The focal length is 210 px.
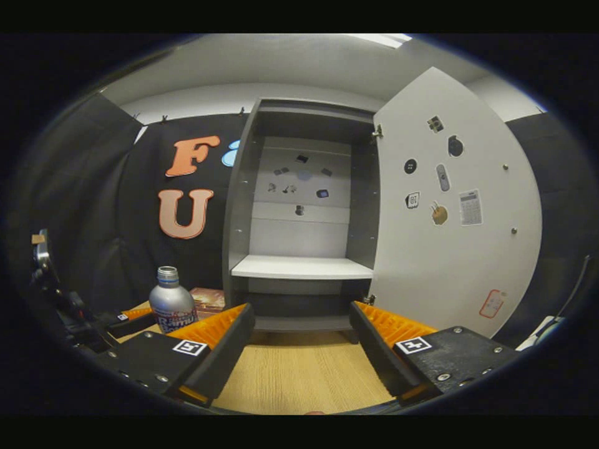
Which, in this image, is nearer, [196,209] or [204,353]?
[204,353]

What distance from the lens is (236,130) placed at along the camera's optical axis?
1.004 m

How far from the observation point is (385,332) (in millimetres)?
92

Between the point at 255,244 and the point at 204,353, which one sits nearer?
the point at 204,353

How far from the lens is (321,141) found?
0.853 meters

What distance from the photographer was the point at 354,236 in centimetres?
72.3

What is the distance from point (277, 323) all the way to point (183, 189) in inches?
34.76

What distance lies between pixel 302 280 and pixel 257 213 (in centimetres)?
39.2

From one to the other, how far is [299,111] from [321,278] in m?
0.605

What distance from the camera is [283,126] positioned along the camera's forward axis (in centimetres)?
70.0

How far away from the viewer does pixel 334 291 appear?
0.878 metres

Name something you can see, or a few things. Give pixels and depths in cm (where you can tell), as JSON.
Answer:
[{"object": "wooden table", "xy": [299, 374], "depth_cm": 36.8}, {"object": "cabinet", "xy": [299, 187], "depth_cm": 82.1}, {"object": "coaster", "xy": [208, 300]}]

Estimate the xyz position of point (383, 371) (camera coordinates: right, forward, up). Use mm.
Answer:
(41, 65, -82)

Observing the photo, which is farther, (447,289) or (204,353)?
(447,289)

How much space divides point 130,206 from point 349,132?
1.248 metres

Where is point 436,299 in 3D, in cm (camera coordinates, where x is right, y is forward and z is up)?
(22.2, 24.5, -13.5)

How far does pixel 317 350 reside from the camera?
1.662 ft

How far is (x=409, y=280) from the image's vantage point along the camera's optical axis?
33.6 centimetres
